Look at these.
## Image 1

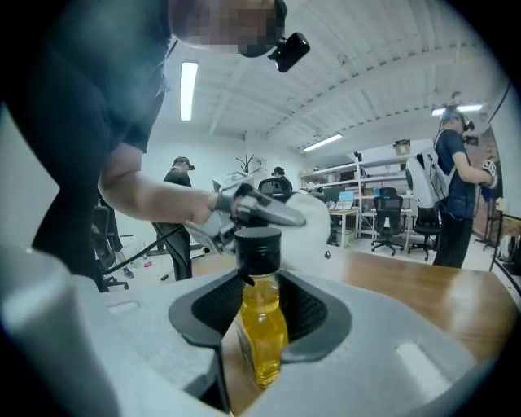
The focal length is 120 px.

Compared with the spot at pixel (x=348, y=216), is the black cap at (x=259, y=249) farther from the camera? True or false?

false

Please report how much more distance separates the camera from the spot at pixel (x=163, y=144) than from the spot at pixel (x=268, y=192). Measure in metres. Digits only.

1.13

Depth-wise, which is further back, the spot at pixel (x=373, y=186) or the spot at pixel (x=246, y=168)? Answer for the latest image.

spot at pixel (x=373, y=186)

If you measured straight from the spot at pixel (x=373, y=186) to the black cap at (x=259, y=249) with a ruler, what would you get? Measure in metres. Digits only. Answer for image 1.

4.10

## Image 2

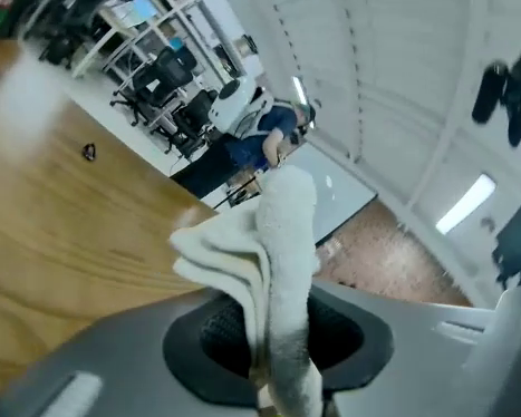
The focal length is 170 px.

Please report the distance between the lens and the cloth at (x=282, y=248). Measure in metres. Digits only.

0.07

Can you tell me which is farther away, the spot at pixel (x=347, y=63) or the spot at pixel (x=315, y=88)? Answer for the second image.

spot at pixel (x=315, y=88)

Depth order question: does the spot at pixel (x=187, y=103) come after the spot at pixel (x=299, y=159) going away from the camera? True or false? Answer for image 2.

true

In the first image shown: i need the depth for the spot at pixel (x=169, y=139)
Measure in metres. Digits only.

2.27

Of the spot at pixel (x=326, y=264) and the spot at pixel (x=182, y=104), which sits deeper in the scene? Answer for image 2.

spot at pixel (x=326, y=264)

